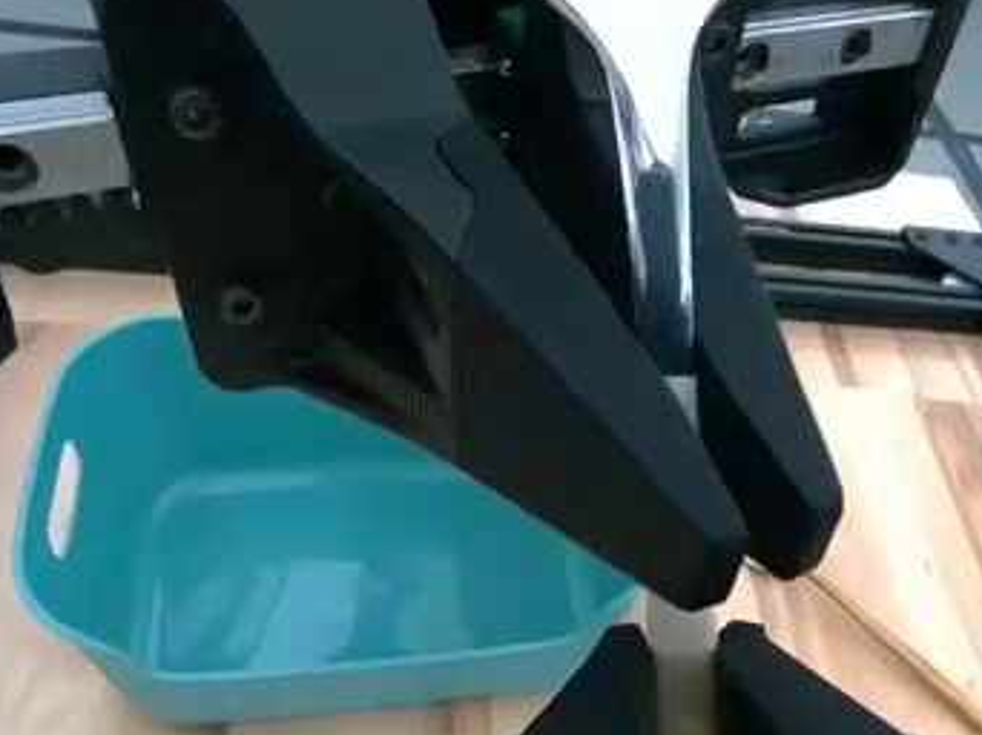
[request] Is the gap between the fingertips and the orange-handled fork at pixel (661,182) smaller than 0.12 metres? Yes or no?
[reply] Yes.
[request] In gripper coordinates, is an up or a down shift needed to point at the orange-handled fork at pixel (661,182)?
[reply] Up.
